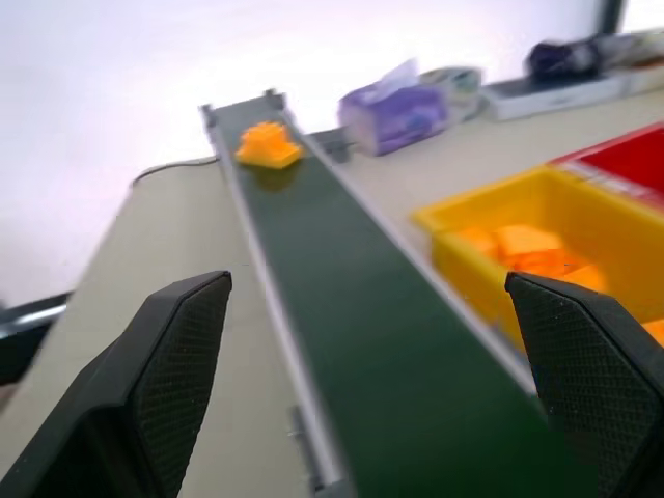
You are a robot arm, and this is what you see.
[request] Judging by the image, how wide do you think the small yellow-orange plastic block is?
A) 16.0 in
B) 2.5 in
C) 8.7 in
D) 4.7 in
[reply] B
